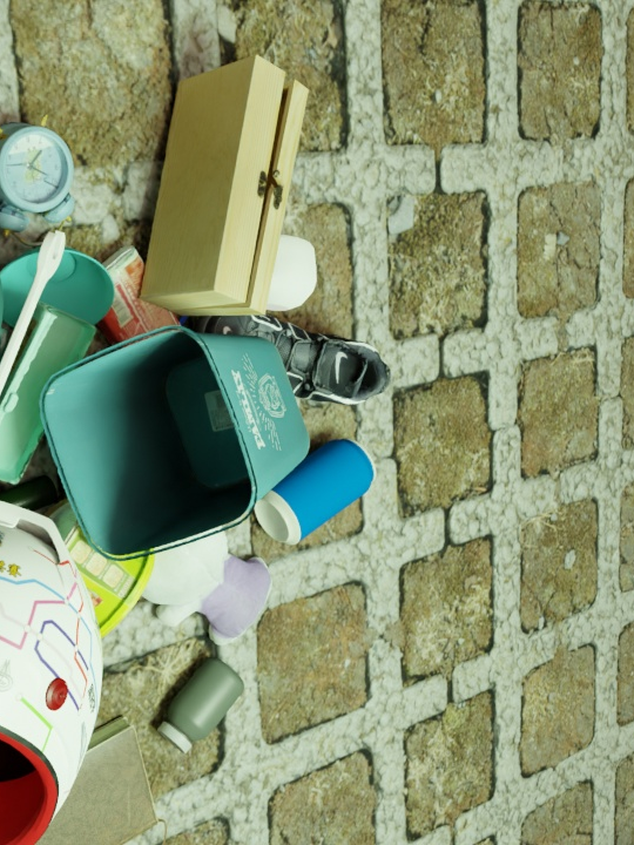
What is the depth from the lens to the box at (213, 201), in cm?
113.0
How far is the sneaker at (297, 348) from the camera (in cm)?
123.3
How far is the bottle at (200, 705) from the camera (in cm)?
127.9
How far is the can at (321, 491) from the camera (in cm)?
132.0
